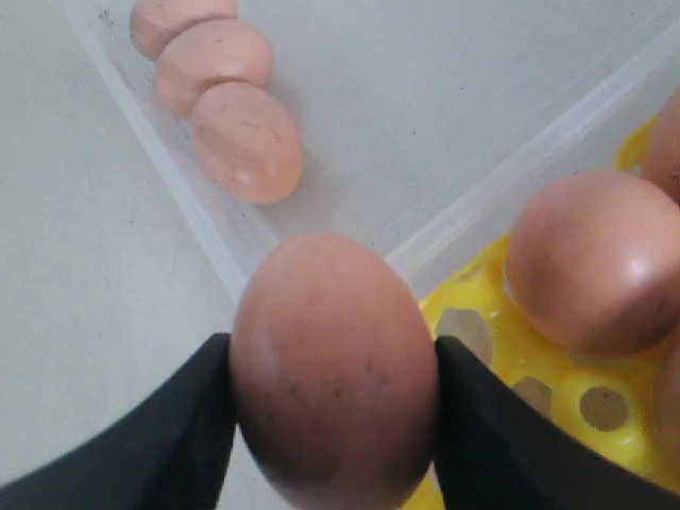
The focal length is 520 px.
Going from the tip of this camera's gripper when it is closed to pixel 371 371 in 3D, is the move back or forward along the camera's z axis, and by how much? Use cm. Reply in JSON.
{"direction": "back", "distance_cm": 2.3}

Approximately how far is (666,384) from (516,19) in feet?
0.60

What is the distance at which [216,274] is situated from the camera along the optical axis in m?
0.23

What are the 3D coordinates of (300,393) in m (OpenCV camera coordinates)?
(-0.006, 0.028, 0.096)

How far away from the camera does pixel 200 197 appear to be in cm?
25.5

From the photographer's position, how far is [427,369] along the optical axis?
4.06 inches

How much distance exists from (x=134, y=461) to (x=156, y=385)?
0.524ft

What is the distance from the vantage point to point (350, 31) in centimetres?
26.6

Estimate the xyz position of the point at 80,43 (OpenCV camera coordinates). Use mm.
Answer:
(-161, -126, 341)

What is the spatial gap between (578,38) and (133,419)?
226mm

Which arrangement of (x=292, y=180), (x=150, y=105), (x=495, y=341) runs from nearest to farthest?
(x=495, y=341) < (x=292, y=180) < (x=150, y=105)

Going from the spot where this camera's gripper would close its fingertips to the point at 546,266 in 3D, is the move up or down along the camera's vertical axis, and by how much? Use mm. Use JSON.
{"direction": "up", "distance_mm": 26}

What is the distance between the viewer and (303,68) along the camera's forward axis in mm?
266

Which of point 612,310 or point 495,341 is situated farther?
point 495,341

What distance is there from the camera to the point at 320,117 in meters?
0.25

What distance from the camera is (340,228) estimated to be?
22.1 centimetres

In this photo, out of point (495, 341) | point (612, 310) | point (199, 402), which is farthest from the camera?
point (495, 341)

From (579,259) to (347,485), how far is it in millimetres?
70

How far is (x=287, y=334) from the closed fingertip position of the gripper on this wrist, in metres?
0.03

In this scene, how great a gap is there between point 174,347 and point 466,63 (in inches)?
7.01

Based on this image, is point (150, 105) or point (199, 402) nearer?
point (199, 402)

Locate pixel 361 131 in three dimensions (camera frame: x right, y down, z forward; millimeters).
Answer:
(13, -50, 239)

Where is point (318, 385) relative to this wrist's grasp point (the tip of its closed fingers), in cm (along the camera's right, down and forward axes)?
(-0.2, -0.6, -2.4)

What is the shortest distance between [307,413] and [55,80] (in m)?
0.32

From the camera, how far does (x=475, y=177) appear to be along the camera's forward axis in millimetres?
211

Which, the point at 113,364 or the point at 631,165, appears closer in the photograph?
the point at 631,165

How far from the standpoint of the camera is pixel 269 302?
4.16 inches
